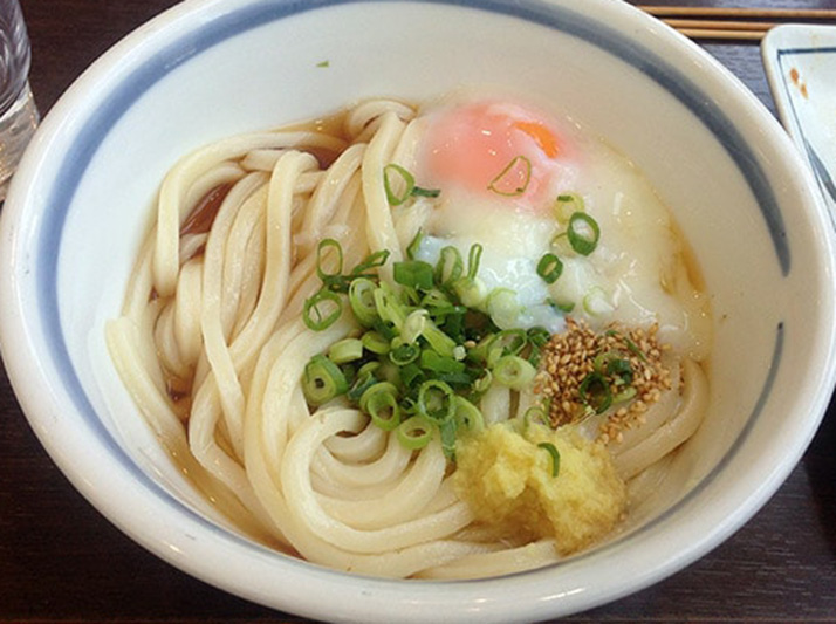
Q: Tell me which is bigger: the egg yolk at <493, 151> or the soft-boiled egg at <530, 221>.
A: The soft-boiled egg
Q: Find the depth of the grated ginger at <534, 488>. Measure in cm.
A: Approximately 31.6 cm
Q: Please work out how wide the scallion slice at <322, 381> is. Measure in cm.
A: Approximately 1.1 cm
